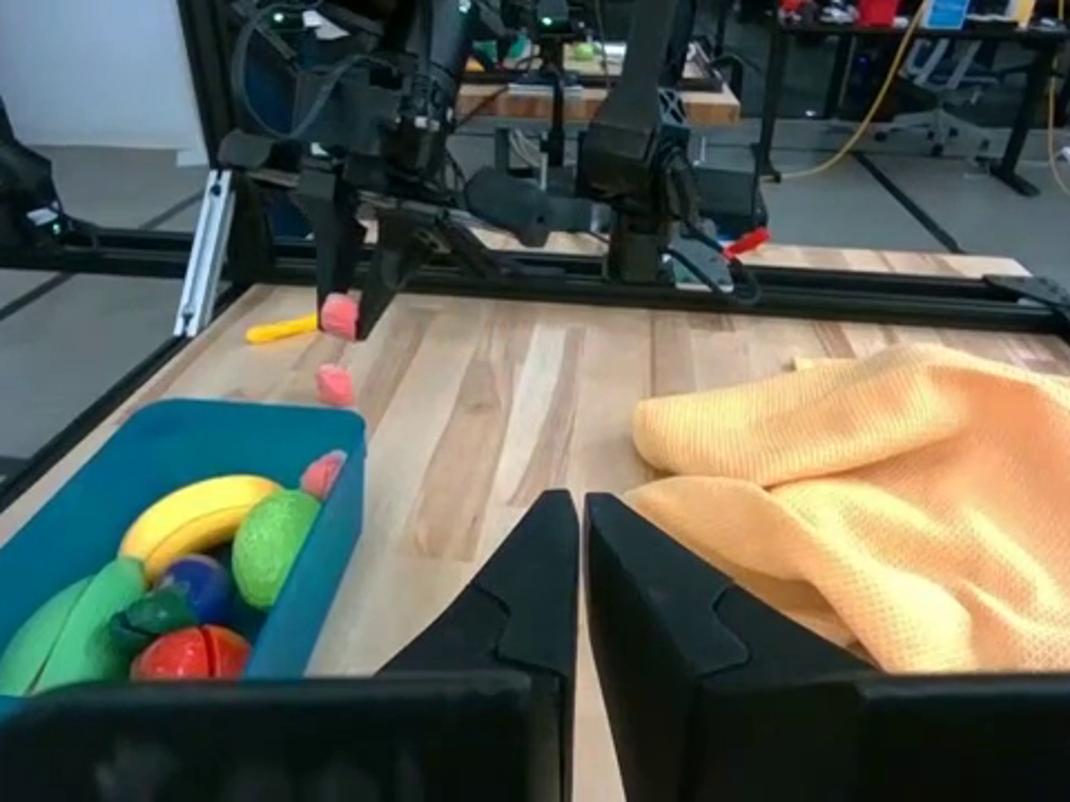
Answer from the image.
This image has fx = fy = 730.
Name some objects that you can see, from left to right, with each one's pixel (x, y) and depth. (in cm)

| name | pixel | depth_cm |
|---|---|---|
| green toy fruit | [161, 611] | 28.9 |
| red toy tomato | [195, 651] | 27.0 |
| yellow toy banana | [201, 515] | 35.9 |
| green toy fruit | [270, 538] | 33.6 |

